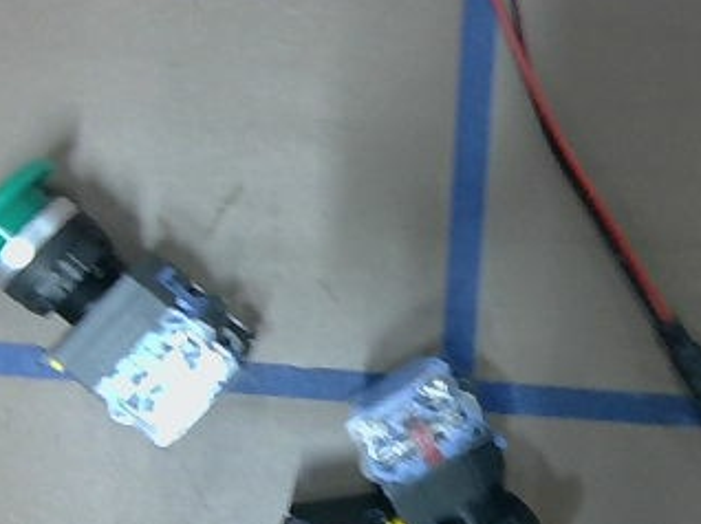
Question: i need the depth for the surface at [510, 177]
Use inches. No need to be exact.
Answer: 12 inches.

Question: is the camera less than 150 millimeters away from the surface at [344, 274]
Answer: No.

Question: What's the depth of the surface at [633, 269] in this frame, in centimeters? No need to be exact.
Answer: 29 centimeters.

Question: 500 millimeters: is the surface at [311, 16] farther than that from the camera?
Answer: No.

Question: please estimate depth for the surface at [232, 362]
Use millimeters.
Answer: 284 millimeters.

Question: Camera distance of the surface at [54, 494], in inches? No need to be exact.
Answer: 13 inches.

